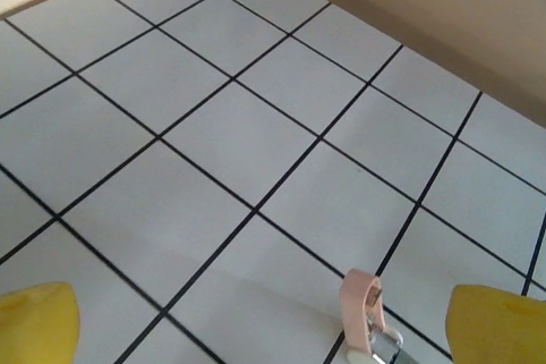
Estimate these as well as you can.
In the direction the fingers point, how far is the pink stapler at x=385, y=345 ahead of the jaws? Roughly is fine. 12 cm
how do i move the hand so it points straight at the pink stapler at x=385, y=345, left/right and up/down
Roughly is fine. 8 cm right and 16 cm down
